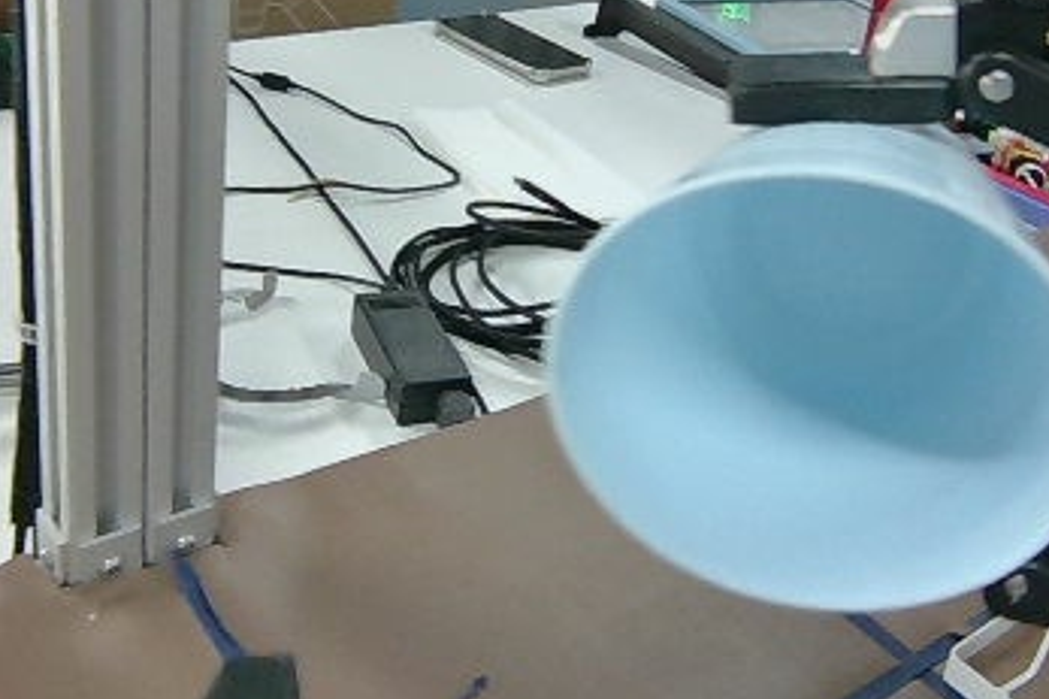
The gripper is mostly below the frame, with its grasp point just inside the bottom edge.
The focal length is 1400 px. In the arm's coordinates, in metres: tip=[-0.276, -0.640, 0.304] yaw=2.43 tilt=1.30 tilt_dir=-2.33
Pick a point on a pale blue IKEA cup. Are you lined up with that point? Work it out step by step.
Pale blue IKEA cup: pixel (829, 385)
Where the gripper would land if it went straight down: below the picture
Gap right in the picture ≈ 0.033 m
Gap up in the picture ≈ 0.125 m
Picture right, in the arm's axes = (cos(yaw), sin(yaw)) = (cos(2.43), sin(2.43)) = (-0.757, 0.653)
Picture up, in the arm's axes = (-sin(yaw), cos(yaw)) = (-0.653, -0.757)
Move = gap right × picture right + gap up × picture up = 0.033 × (-0.757, 0.653) + 0.125 × (-0.653, -0.757) = (-0.107, -0.073) m
Target = tip + move = (-0.276, -0.640) + (-0.107, -0.073) = (-0.383, -0.713) m
Length of the move = √((-0.107)² + (-0.073)²) = 0.130 m
Lined up (within 0.02 m)? 0.130 ≥ 0.02, so no
